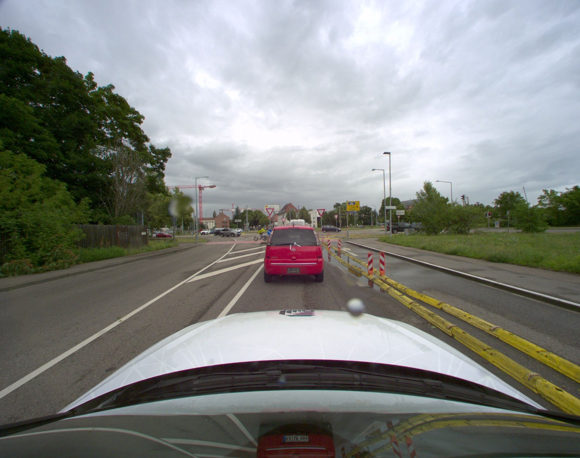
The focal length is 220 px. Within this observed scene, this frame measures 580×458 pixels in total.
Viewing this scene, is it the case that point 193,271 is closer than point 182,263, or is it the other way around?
point 193,271

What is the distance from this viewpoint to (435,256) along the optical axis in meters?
9.70

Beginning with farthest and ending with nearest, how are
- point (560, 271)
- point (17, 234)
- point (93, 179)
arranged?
1. point (93, 179)
2. point (17, 234)
3. point (560, 271)

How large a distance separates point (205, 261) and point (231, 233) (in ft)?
106

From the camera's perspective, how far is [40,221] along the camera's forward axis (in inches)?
382

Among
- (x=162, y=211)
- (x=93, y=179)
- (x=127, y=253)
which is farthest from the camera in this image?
(x=162, y=211)

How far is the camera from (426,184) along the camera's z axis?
24.6 m

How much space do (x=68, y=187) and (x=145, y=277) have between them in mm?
13018

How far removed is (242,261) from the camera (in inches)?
390

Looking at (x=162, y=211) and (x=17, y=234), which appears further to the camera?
(x=162, y=211)

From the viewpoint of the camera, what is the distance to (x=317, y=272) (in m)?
5.72

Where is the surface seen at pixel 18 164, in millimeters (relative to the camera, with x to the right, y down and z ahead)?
(-13538, -3078, 10669)

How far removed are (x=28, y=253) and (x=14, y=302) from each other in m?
5.85

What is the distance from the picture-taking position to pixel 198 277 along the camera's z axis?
272 inches

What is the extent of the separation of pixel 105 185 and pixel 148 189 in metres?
8.55

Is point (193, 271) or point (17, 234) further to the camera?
point (17, 234)

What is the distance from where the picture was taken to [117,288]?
20.1 ft

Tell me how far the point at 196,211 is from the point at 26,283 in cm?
2726

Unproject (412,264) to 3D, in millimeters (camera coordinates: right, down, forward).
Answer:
(4641, 1439, 8499)

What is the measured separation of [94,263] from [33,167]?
19.8 ft

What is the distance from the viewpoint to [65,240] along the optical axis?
985cm

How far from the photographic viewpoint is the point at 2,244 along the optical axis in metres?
8.44

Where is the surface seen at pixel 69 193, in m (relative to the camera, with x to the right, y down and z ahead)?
(-12.59, -1.88, 12.16)
